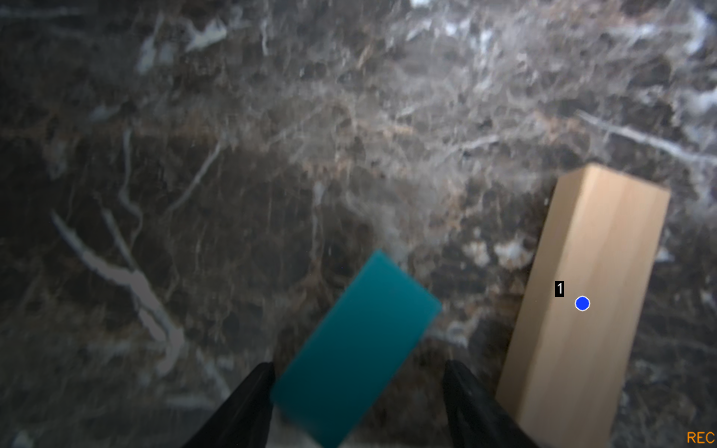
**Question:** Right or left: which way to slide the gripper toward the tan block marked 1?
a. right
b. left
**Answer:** a. right

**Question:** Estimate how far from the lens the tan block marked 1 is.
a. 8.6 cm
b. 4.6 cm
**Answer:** a. 8.6 cm

